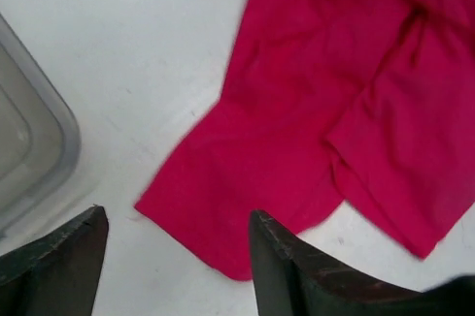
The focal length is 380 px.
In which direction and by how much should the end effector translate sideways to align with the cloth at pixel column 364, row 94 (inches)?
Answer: Right: 6.4 in
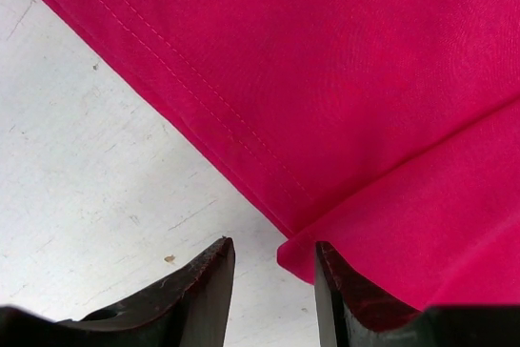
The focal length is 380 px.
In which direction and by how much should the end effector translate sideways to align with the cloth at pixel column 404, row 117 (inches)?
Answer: Right: 2.0 in
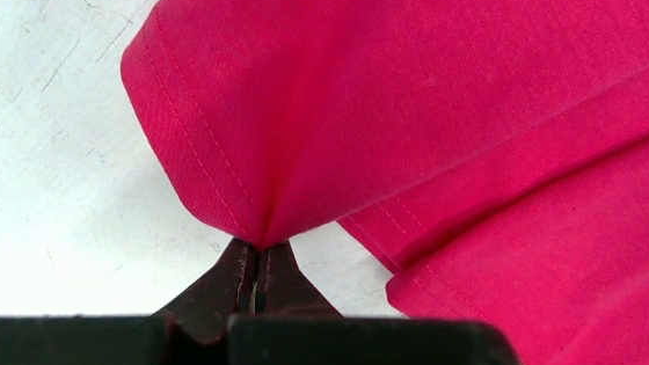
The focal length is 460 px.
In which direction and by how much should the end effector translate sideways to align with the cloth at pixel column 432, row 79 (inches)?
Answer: Right: 1.8 in
